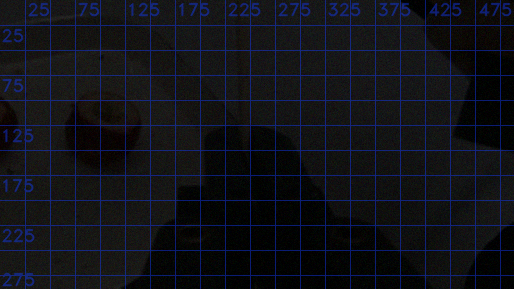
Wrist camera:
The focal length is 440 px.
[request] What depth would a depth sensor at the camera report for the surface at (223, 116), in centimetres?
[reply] 21.2 cm
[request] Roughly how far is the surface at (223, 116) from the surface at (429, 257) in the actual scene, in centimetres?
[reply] 12.6 cm
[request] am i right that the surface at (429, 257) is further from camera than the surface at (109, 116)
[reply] yes
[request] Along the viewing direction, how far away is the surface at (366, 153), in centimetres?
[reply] 27.3 cm
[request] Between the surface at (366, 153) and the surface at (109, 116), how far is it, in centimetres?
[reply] 15.7 cm
